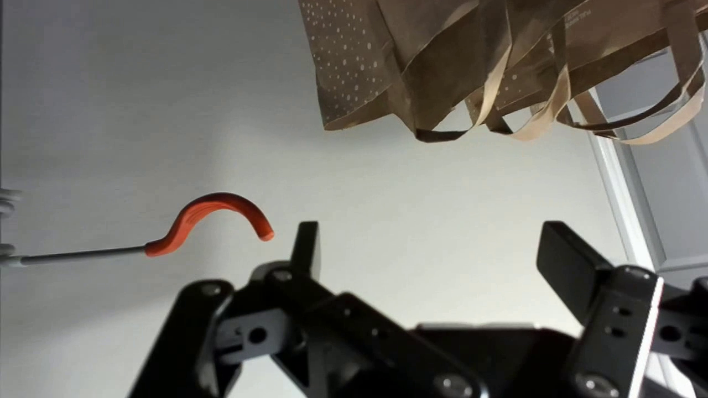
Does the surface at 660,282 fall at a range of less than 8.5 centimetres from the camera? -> no
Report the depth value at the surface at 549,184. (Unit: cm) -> Somewhere near 89.7 centimetres.
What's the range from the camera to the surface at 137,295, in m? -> The camera is 0.592 metres from the surface at 137,295.
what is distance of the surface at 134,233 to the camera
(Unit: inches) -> The surface at 134,233 sits about 24.0 inches away.
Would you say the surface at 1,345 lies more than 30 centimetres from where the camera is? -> yes
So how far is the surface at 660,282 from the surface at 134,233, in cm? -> I'd say 64.9 centimetres.
